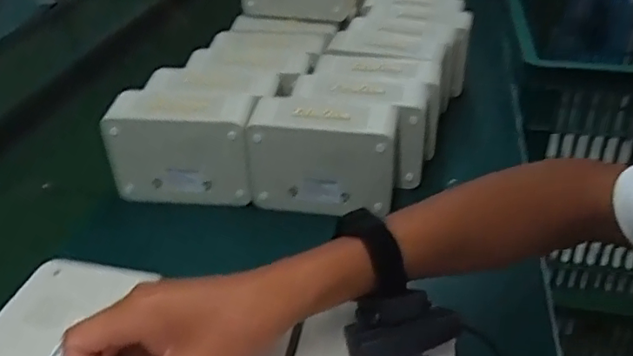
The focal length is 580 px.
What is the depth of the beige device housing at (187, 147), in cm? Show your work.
Opposite edges: (104, 147), (245, 147)
Actual size ~ 14.6 cm
Size in pixels = 245 - 104 = 141 px
Depth = focal length * actual size / size in pixels = 580 * 14.6 / 141 = 60.1 cm
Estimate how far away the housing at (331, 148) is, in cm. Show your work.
Opposite edges: (247, 156), (395, 156)
Actual size ~ 15.0 cm
Size in pixels = 395 - 247 = 148 px
Depth = focal length * actual size / size in pixels = 580 * 15.0 / 148 = 58.8 cm
